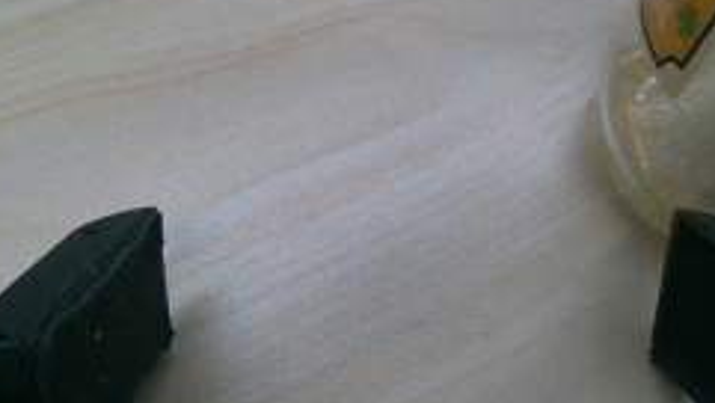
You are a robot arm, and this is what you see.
Question: How far away does pixel (84, 78) sit from the point where this was shot?
A: 23 in
B: 14 in
C: 5 in
D: 8 in
Answer: C: 5 in

Question: Determine the distance from pixel (215, 25) to pixel (434, 134).
A: 1 in
B: 2 in
Answer: B: 2 in

Question: Guess how far pixel (434, 134) is from the lens.
A: 9 in
B: 16 in
C: 5 in
Answer: C: 5 in

Question: Estimate the camera's range to pixel (274, 351). In inches, please. No need to be exact.
Answer: 4 in

Question: the depth at pixel (215, 25)? In inches, please. No need to be exact.
Answer: 5 in

Question: Give the 3D distance separating pixel (387, 105) and pixel (274, 351).
A: 1 in
B: 2 in
Answer: B: 2 in

